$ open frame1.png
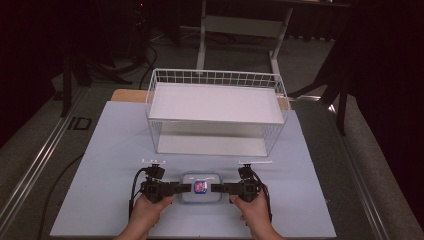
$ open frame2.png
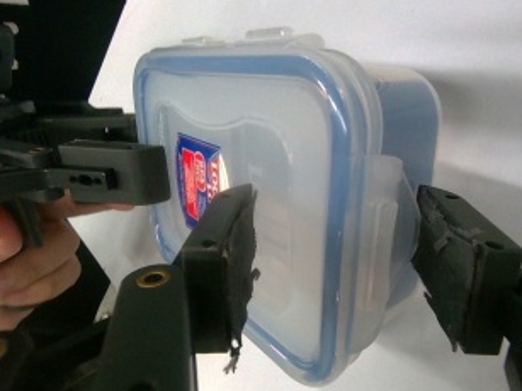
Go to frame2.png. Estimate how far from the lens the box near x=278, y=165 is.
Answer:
9.0 centimeters.
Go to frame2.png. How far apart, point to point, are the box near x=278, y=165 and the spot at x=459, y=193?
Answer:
7.6 centimeters.
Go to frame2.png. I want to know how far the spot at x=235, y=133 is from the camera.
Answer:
10.5 centimeters.
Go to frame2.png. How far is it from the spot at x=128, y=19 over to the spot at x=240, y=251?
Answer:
44.0 centimeters.
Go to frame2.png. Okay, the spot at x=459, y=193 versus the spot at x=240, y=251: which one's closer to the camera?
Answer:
The spot at x=240, y=251.
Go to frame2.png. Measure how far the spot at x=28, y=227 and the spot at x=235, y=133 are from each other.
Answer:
13.6 centimeters.
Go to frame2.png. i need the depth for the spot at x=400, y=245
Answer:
9.1 centimeters.
